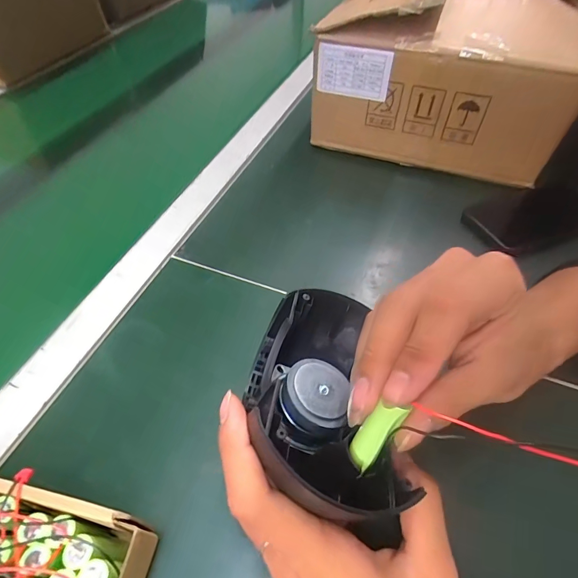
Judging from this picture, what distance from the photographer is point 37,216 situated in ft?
2.43

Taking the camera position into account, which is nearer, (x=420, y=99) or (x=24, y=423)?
(x=24, y=423)

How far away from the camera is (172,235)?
387 millimetres

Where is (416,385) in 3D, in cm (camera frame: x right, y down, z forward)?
(5.2, 4.0, 15.3)

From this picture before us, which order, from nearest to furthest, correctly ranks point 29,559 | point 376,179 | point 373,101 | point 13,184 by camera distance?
point 29,559, point 373,101, point 376,179, point 13,184

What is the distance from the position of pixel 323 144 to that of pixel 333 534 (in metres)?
0.43

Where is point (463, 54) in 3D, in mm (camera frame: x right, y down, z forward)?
(168, -225, 357)

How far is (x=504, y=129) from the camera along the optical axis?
0.39 meters

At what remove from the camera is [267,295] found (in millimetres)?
338

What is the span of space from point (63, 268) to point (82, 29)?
487mm

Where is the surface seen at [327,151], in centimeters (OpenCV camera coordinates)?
(5.1, -18.2, 49.2)

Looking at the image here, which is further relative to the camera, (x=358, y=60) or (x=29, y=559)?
(x=358, y=60)

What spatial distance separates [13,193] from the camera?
713mm

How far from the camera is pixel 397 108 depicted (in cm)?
41.5

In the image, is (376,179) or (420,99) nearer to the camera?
(420,99)

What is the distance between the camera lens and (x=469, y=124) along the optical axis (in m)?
0.40

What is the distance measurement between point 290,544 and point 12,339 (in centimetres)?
86.0

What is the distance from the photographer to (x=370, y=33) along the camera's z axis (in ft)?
1.24

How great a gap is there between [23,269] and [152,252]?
0.58 metres

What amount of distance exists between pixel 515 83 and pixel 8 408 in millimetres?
521

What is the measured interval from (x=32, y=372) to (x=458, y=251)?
318mm

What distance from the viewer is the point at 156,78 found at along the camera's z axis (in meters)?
1.26

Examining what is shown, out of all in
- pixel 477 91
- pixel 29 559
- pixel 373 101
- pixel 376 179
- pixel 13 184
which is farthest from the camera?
pixel 13 184
